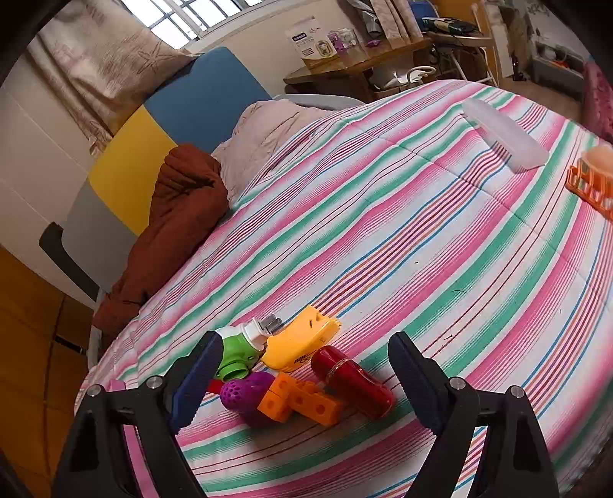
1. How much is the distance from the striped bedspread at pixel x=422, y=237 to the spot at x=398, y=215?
3.8 cm
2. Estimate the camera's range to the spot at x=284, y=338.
18.7 cm
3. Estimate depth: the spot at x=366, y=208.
24.1 cm
